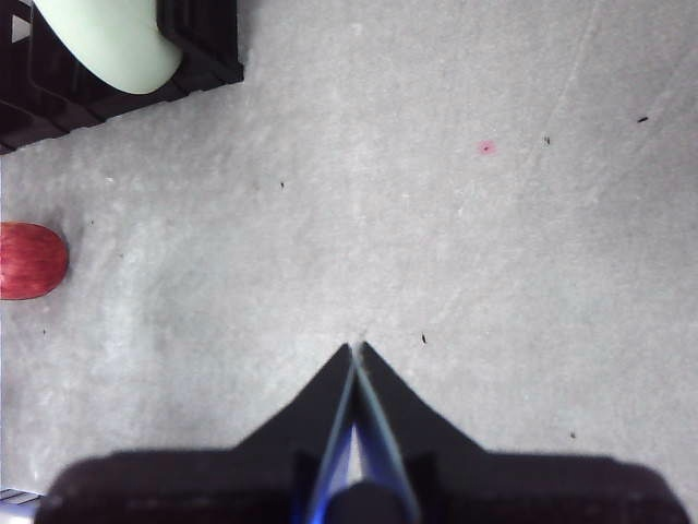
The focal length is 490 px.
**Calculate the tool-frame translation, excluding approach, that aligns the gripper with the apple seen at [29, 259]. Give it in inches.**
left: 11.4 inches / down: 3.4 inches

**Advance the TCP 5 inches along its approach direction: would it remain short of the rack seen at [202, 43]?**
yes

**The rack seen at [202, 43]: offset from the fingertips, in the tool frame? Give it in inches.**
left: 4.6 inches / up: 3.6 inches / forward: 11.6 inches

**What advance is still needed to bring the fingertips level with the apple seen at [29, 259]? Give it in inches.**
11.6 inches

